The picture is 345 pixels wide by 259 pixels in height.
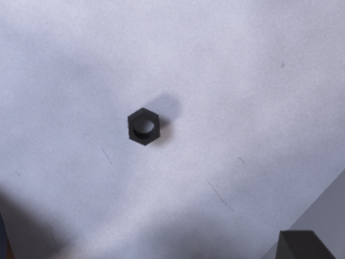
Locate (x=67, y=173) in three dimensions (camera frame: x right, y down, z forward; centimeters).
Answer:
(-4.6, 1.9, 19.7)

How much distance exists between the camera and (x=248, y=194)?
0.687ft

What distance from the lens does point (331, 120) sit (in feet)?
0.653

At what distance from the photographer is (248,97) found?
0.191 metres

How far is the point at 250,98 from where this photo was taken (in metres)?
0.192

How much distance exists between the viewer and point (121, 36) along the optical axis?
177 mm

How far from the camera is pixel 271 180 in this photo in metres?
0.208

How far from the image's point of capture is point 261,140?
0.200 meters

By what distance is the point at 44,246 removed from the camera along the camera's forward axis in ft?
0.692

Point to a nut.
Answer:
[148,135]

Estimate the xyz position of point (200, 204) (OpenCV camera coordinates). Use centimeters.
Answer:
(1.2, 3.5, 20.9)

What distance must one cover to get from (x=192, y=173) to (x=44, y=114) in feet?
0.228
